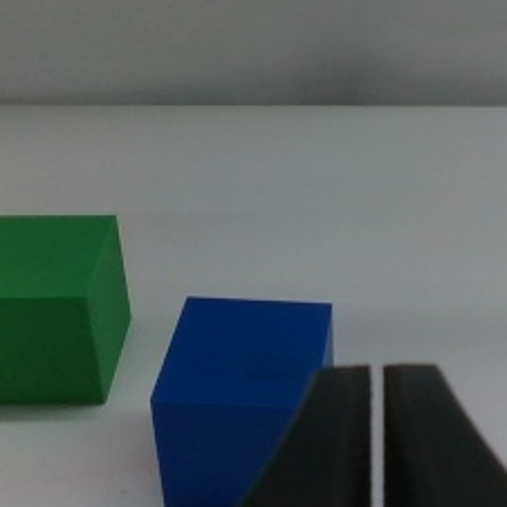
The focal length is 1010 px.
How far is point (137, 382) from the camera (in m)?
0.38
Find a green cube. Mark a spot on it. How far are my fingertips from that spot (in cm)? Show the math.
Where the fingertips would meet: pixel (400, 439), depth ≈ 11.9 cm
Green cube: pixel (37, 292), depth ≈ 34.6 cm
Forward = object depth − fingertip depth = 34.6 − 11.9 = 22.7 cm
Right of the fingertips ≈ -11.1 cm
Down from the fingertips ≈ 1.1 cm
Distance = √(forward² + right² + down²) = √(22.7² + (-11.1)² + 1.1²) = 25.3 cm
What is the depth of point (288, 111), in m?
0.57
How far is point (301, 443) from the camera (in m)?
0.10
